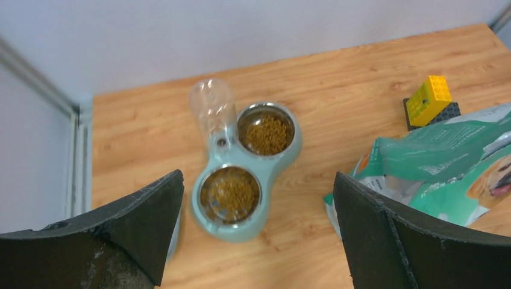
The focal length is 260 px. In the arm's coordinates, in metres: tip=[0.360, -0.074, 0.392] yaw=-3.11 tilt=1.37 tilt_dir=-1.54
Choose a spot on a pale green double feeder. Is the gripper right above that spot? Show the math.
Pale green double feeder: at (231, 155)
Going straight down, the gripper lands at: (258, 250)
Gap right in the picture ≈ -0.053 m
Gap up in the picture ≈ 0.169 m
Picture right, in the arm's axes = (cos(yaw), sin(yaw)) = (cos(-3.11), sin(-3.11)) = (-1.000, -0.032)
Picture up, in the arm's axes = (-sin(yaw), cos(yaw)) = (0.032, -1.000)
Move = gap right × picture right + gap up × picture up = -0.053 × (-1.000, -0.032) + 0.169 × (0.032, -1.000) = (0.058, -0.167) m
New position = tip + move = (0.360, -0.074) + (0.058, -0.167) = (0.418, -0.241) m
Distance to move = √(0.058² + (-0.167)²) = 0.177 m
Lined up (within 0.02 m)? 0.177 ≥ 0.02, so no
